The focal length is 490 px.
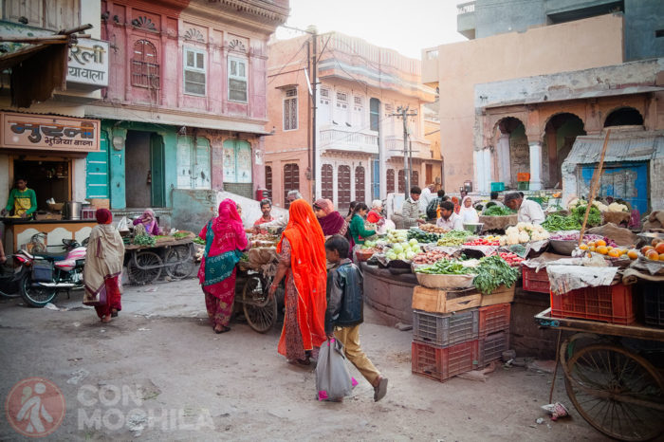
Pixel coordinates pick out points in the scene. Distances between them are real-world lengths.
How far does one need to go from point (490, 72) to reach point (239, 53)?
46.1 feet

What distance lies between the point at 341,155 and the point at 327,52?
5659 millimetres

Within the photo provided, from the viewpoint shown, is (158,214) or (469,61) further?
(469,61)

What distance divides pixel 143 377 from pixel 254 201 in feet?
45.6

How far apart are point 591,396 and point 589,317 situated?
124cm

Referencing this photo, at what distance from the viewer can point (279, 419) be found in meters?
4.22

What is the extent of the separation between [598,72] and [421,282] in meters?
18.7

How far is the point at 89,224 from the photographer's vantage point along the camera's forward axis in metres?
11.6

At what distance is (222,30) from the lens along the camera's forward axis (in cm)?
1931

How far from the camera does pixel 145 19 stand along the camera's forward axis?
17062mm

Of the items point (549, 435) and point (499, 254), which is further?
point (499, 254)

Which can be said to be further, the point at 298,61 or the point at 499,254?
the point at 298,61

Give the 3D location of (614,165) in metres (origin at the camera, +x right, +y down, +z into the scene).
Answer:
(10.94, -2.15, 19.17)

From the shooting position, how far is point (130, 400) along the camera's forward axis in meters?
4.59

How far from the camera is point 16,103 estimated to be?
7.90 meters

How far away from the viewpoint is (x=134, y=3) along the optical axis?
54.6 feet

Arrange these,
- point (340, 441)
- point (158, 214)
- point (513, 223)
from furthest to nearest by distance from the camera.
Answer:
1. point (158, 214)
2. point (513, 223)
3. point (340, 441)

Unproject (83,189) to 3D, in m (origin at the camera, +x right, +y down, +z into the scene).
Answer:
(-7.35, -0.94, 14.59)

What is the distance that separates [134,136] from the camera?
18.6m

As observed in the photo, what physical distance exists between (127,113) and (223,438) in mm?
14794

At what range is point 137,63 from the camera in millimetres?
16781

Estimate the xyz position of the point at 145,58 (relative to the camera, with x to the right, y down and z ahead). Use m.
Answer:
(-6.42, -5.60, 17.03)

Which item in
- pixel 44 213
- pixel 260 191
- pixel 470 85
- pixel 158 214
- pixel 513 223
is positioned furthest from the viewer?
pixel 470 85
